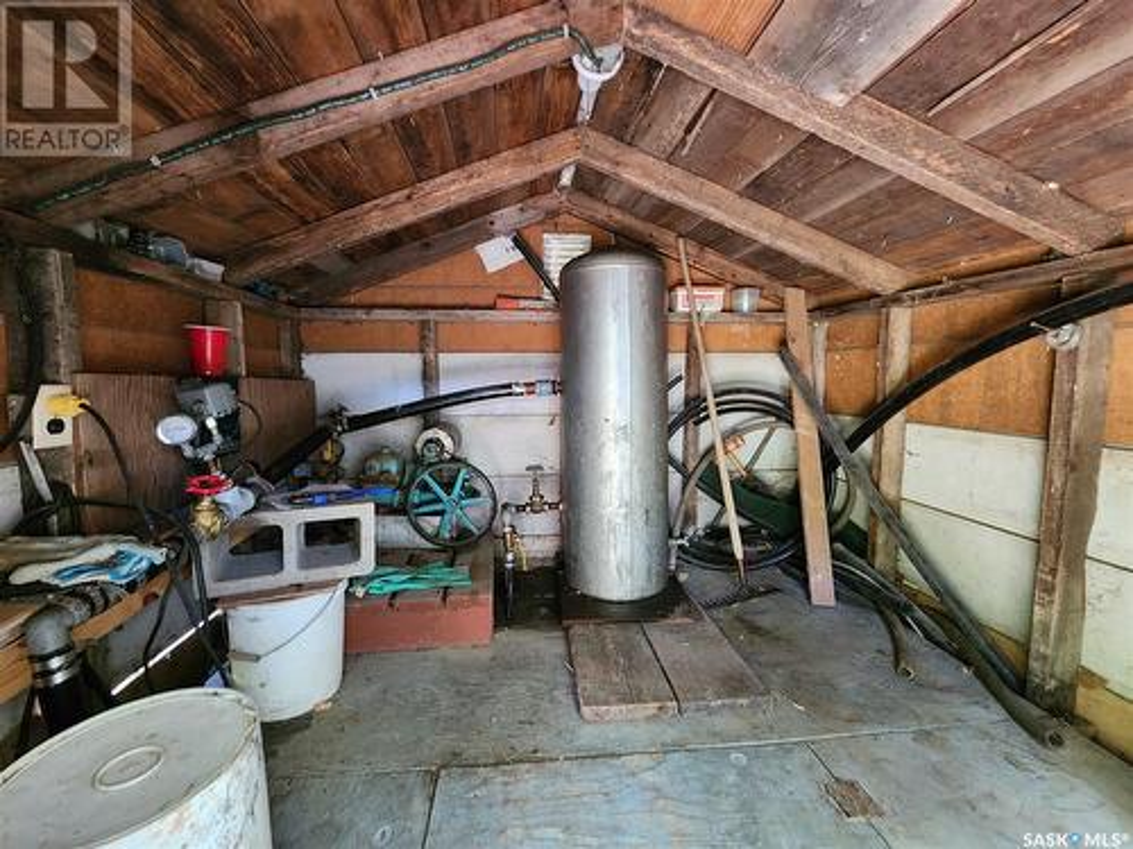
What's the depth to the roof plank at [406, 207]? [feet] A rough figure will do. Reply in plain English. It's 6 feet away.
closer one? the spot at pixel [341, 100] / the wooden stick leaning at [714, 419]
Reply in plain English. Pretty sure it's the spot at pixel [341, 100].
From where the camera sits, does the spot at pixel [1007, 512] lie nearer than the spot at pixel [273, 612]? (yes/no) No.
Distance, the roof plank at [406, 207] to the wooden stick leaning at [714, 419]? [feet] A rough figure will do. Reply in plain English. About 4 feet apart.
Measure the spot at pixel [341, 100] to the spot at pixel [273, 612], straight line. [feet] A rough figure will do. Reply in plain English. Roughly 4 feet in a straight line.
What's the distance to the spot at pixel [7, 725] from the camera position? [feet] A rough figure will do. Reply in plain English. Maybe 4 feet.
